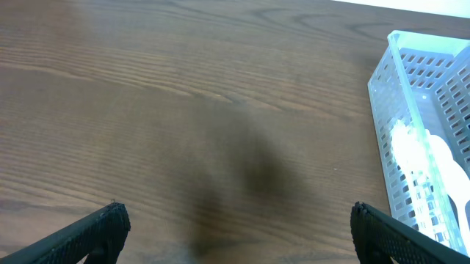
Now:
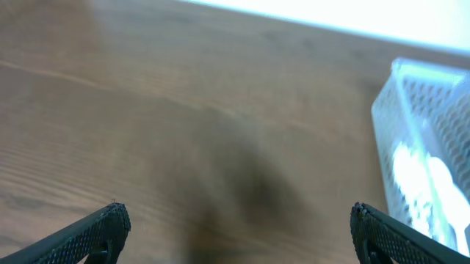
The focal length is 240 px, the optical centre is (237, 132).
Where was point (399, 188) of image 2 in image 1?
[398, 167]
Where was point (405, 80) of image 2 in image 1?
[403, 52]
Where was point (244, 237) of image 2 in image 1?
[240, 227]
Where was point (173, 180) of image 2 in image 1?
[163, 173]
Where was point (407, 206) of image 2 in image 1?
[406, 186]
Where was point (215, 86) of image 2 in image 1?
[203, 70]
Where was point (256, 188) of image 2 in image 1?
[250, 176]
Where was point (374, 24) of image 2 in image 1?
out of view
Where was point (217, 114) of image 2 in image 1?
[206, 101]
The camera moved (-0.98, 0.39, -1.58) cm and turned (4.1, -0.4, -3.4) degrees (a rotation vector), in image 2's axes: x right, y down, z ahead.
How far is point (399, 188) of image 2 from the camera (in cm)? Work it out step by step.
Same point in image 1: (398, 167)
Lens distortion: small
Corrected for the turn = (398, 167) rotated by (-4.1, 0.4, 3.4) degrees = (400, 195)
Shift in y = 195 - 188 = 7 px, too small to triangulate
Estimated depth ~ 28.3 cm
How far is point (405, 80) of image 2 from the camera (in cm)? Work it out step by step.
Same point in image 1: (403, 52)
Lens distortion: small
Corrected for the turn = (403, 52) rotated by (-4.1, 0.4, 3.4) degrees = (406, 80)
Shift in x = 406 - 405 = 1 px, too small to triangulate
Estimated depth ~ 35.9 cm
